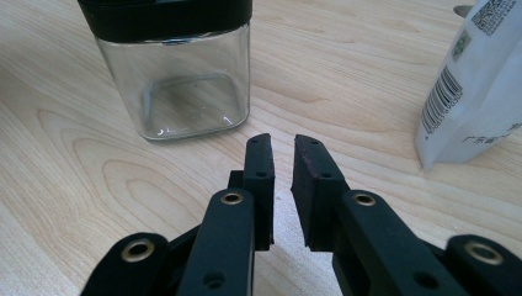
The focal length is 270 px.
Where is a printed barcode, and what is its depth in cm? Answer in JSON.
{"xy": [445, 95], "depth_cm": 14.1}
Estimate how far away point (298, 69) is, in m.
0.219
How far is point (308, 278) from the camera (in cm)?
11.4
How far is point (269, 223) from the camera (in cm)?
7.6
